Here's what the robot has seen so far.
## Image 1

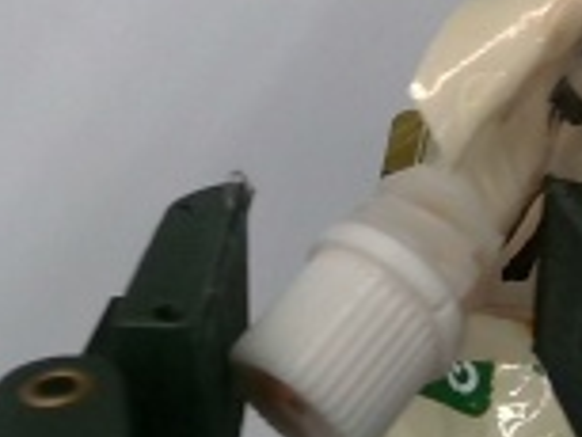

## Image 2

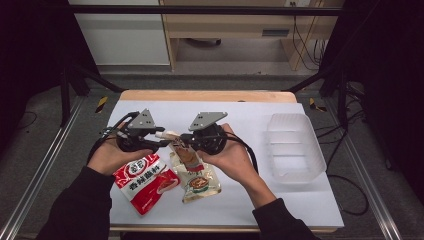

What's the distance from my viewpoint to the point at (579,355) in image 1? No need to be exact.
0.09 meters

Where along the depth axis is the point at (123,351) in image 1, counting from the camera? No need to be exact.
0.07 meters

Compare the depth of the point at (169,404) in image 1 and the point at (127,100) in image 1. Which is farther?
the point at (127,100) in image 1

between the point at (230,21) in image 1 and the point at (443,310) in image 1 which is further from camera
the point at (230,21) in image 1

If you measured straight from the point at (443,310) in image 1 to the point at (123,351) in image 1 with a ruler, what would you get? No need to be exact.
0.04 meters

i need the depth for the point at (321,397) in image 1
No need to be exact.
0.09 meters

